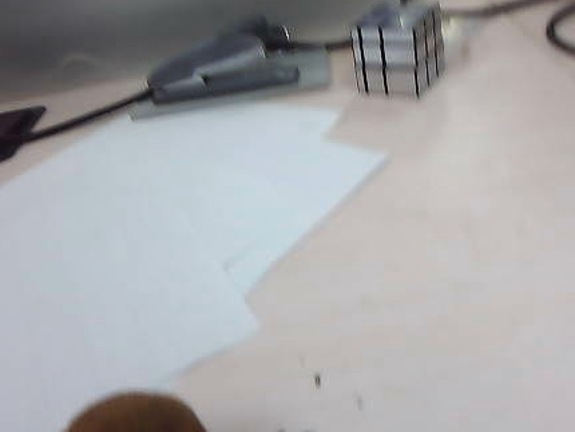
Would you say the spot at x=416, y=391 lies more than 400 mm from where the camera is? Return a boolean.
False

Could you figure out which of the spot at x=518, y=270 and the spot at x=384, y=171 is farther away?
The spot at x=384, y=171.

From this vantage point, how far off is the spot at x=90, y=43?
648 mm.

How far off is the spot at x=342, y=35 from whoever took this picture?
641 mm.

Estimate the distance between the camera and the spot at x=367, y=126.
469 mm.

